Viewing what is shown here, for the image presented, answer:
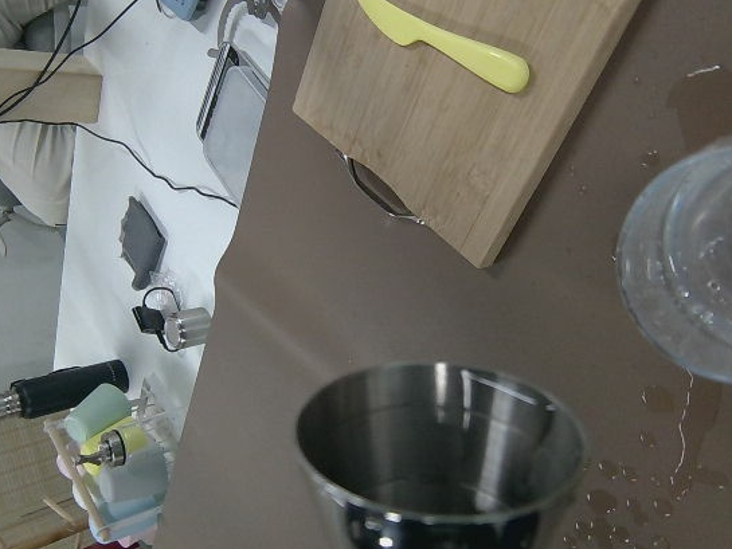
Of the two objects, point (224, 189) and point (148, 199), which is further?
point (148, 199)

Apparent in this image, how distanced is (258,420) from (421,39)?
1.499 feet

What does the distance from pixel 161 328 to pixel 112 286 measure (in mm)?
248

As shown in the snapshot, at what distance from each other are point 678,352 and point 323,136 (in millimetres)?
406

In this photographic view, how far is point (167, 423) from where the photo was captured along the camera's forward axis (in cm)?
94.7

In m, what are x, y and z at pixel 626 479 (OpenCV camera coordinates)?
(0.168, 0.133, 0.402)

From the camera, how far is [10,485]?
1896 mm

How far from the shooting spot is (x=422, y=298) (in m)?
0.506

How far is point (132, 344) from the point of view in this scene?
3.878ft

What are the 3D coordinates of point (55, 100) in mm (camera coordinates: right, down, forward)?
(-533, -300, 1073)

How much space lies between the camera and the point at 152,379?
44.66 inches

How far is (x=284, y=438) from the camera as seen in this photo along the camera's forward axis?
0.677m

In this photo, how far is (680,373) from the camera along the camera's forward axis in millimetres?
369

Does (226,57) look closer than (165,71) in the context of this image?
Yes

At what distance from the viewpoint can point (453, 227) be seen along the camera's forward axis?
45.1 centimetres

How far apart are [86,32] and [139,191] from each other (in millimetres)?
326

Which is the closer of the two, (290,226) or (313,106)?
(313,106)
